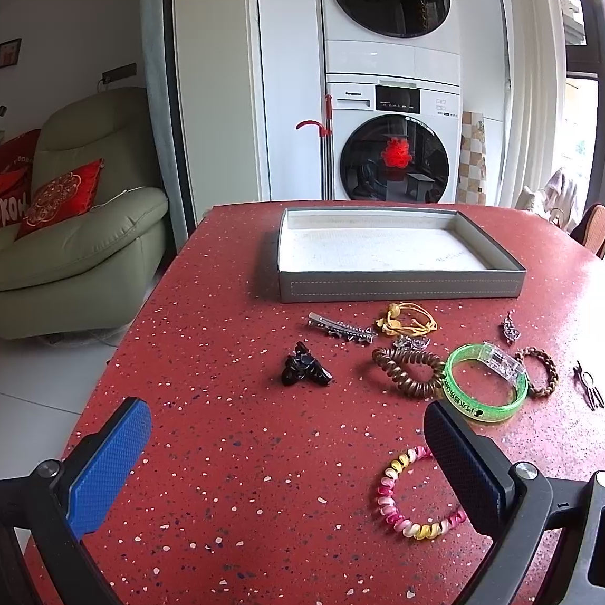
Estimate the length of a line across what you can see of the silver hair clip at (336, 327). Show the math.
Physical size ≈ 6.3 cm
Edge pixels: (308, 320), (374, 338)
Apparent size = √((374 − 308)² + (338 − 320)²) = 68 px
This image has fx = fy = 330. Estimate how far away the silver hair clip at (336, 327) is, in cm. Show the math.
Distance from the camera = focal length × physical size / apparent size = 330 × 6.3 / 68 = 30.6 cm
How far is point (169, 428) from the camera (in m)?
0.219
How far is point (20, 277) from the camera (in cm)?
88.6
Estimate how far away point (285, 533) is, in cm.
15.2
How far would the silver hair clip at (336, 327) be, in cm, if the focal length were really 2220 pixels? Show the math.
Distance from the camera = focal length × physical size / apparent size = 2220 × 6.3 / 68 = 205.7 cm
